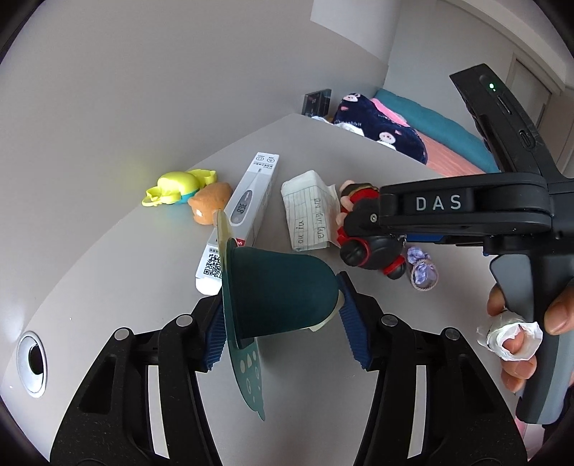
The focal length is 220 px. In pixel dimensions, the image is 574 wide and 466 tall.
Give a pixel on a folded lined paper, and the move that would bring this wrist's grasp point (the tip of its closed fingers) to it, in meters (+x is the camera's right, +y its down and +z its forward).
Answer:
(308, 211), offset (0.019, -0.051, 0.067)

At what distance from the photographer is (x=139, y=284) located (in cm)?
14.7

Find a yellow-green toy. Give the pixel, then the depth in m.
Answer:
(175, 188), 0.186 m

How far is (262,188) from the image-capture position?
0.669 ft

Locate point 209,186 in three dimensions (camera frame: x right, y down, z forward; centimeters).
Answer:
(-7.3, -4.0, 19.4)

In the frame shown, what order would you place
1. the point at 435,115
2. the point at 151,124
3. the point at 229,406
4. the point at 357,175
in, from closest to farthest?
the point at 229,406
the point at 151,124
the point at 357,175
the point at 435,115

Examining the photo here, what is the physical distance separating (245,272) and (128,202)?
0.612ft

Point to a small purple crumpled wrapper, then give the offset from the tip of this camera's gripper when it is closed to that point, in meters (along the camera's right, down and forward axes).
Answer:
(423, 271), offset (0.130, 0.005, 0.050)

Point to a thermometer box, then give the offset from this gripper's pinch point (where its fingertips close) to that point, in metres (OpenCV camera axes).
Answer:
(247, 200), offset (-0.035, -0.060, 0.058)

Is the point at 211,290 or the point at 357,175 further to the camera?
the point at 357,175

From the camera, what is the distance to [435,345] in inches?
2.39

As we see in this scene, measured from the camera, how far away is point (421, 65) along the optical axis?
1697mm

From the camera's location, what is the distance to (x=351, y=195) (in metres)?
0.197

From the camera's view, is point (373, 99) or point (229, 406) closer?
point (229, 406)

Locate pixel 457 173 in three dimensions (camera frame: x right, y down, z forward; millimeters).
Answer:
(1091, -361, 1078)

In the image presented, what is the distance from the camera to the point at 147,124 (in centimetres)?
16.7

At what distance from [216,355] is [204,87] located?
0.858 feet

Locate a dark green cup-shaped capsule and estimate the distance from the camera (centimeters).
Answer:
(280,294), 8.6 centimeters

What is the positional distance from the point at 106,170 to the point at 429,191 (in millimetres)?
241

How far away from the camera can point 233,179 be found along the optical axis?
0.250 m

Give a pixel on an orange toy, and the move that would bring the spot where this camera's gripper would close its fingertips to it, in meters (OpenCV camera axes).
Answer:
(211, 200), offset (-0.068, -0.060, 0.057)

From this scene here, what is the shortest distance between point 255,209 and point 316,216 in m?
0.054

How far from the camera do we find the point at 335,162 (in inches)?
12.22
